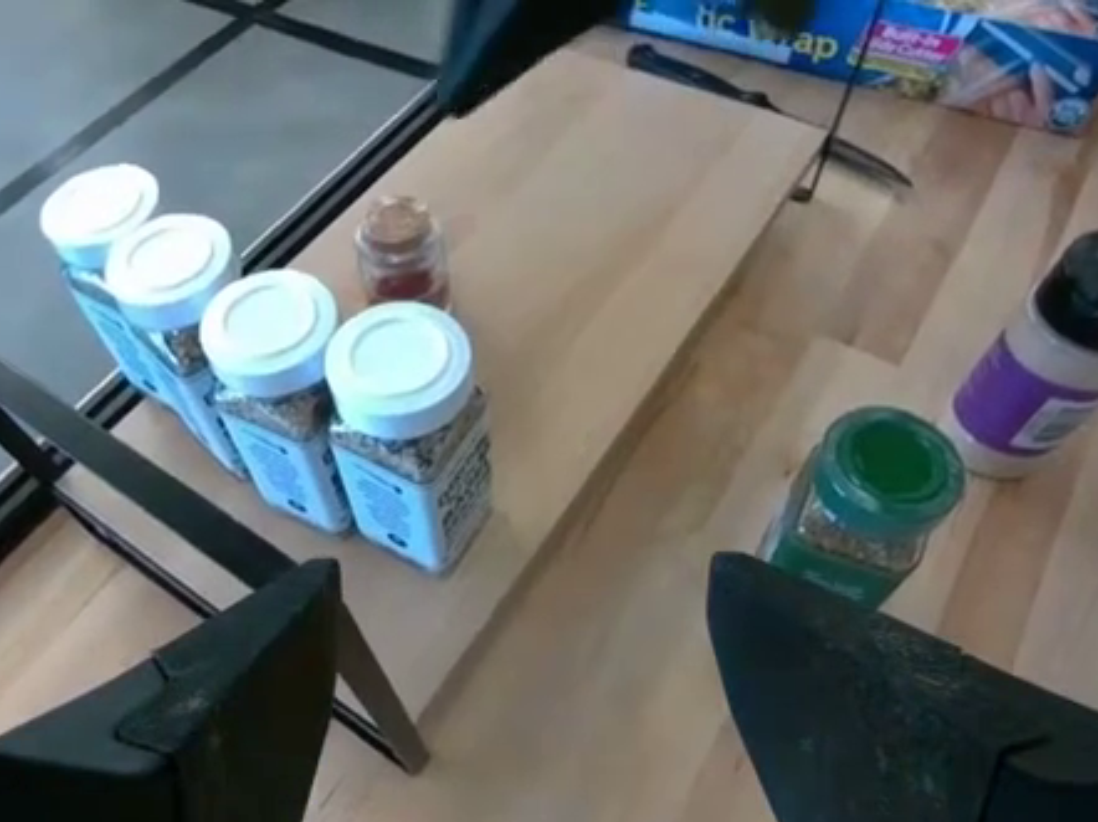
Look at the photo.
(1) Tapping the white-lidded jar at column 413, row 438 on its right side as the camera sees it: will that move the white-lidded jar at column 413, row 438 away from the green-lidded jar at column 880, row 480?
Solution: yes
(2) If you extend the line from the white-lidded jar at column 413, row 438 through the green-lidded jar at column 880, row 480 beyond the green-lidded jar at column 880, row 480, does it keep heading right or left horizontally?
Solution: right
